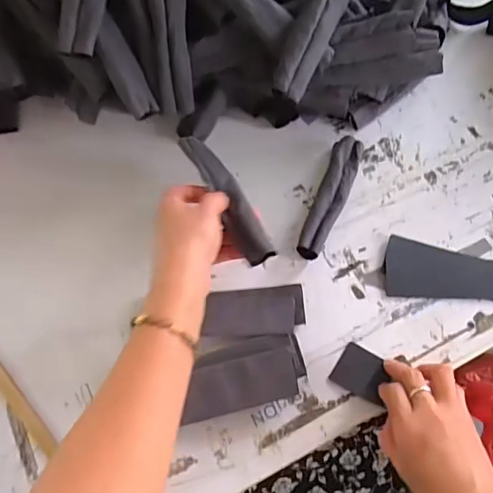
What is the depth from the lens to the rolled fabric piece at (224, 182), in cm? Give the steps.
Edges: (189, 136), (264, 262)
Real size parallel to the image plane ≈ 14.2 cm
Size in pixels = sqrt((264 - 189)^2 + (262 - 136)^2) = 147 px
Focal length ≈ 470 px
Distance = focal length * real size / size in pixels = 470 * 14.2 / 147 = 45.4 cm
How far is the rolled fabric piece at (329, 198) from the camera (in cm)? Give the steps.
Edges: (354, 137), (307, 260)
Real size parallel to the image plane ≈ 14.3 cm
Size in pixels = sqrt((354 - 307)^2 + (260 - 137)^2) = 132 px
Distance = focal length * real size / size in pixels = 470 * 14.3 / 132 = 50.9 cm
